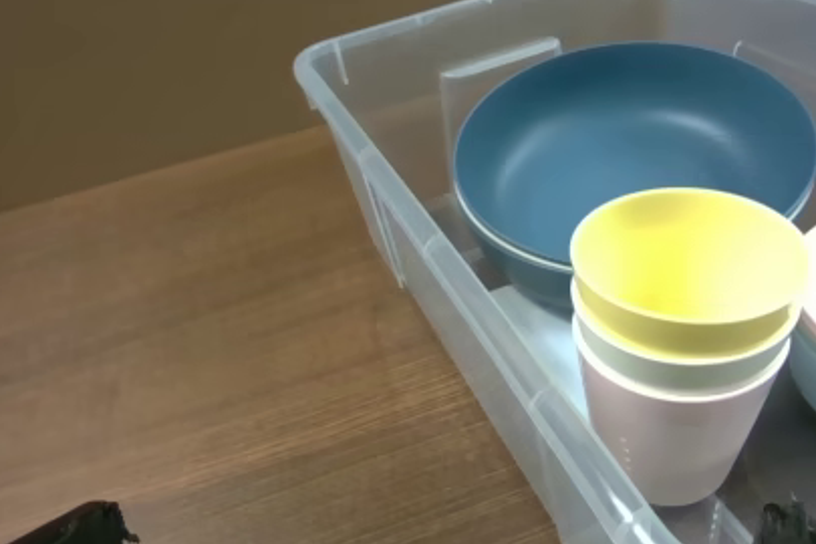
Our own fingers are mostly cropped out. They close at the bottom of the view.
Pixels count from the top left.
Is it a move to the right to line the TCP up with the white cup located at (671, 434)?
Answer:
yes
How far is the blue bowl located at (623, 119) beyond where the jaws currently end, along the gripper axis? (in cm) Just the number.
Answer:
37
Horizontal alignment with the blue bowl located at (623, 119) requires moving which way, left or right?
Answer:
right
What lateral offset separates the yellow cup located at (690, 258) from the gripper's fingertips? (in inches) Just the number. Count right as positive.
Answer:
4
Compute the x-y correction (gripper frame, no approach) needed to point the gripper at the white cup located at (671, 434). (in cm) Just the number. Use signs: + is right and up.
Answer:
[8, -7]
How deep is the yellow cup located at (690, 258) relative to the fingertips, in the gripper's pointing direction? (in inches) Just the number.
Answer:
6
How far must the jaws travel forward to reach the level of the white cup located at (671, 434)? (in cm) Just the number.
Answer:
12
